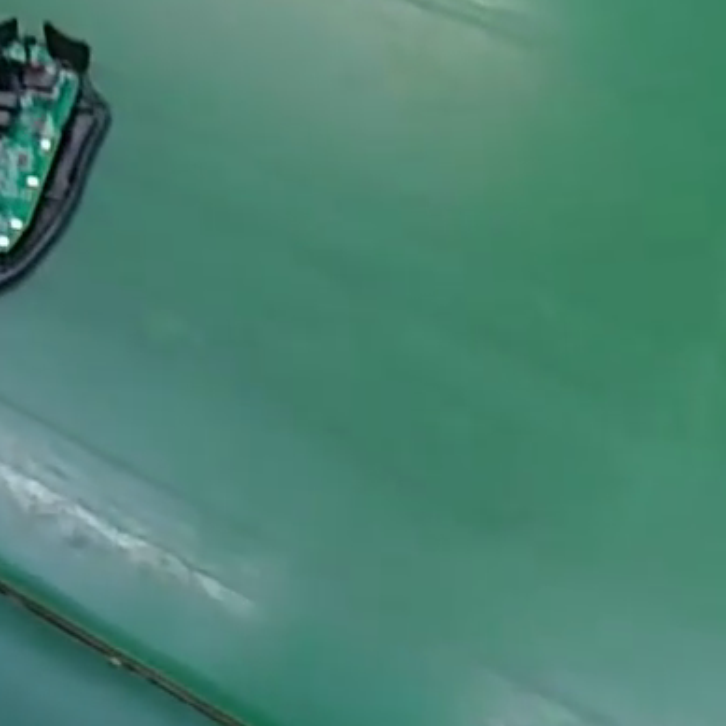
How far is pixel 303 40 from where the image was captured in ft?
1.462

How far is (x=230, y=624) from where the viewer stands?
13.82 inches

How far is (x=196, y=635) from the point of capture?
1.144 ft

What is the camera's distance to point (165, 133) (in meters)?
0.423

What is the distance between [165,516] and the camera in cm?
36.5

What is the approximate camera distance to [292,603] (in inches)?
14.06

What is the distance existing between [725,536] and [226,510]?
16.2 cm

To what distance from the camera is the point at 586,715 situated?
34.7cm

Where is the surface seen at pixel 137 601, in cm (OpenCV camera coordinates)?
(-7.2, 7.6, 35.2)

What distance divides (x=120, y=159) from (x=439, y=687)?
8.80 inches

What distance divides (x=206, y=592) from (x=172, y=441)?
0.173 feet

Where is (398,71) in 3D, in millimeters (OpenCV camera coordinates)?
(14, -117, 442)

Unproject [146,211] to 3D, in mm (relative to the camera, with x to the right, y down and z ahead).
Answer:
(-82, -57, 409)

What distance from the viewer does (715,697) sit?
35.3 centimetres

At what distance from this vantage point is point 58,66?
42.5cm
